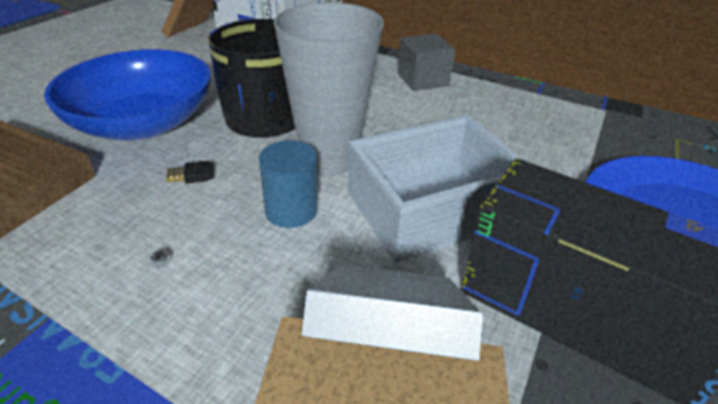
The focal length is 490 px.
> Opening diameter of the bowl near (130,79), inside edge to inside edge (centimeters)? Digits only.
11.5
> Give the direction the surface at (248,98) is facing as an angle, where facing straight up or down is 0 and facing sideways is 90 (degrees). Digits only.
88
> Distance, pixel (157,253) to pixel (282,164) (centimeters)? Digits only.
8.9
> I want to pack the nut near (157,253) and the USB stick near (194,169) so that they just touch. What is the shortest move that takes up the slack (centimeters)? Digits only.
6.6
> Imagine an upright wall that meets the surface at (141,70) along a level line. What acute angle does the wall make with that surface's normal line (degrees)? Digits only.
56
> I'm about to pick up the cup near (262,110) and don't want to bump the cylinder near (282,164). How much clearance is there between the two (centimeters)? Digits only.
6.9
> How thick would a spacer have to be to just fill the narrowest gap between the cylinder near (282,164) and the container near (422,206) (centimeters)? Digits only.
2.4
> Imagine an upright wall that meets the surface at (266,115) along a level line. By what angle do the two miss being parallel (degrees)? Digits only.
4
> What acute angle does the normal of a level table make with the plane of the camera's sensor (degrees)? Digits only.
41
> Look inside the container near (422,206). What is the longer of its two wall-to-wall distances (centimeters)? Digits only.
8.4
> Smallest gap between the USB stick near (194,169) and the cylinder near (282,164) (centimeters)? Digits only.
4.8
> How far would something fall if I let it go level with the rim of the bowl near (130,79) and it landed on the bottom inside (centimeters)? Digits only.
3.1
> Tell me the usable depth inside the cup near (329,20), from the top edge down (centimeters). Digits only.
10.3
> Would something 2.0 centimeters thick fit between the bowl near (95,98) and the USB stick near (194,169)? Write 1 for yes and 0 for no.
1
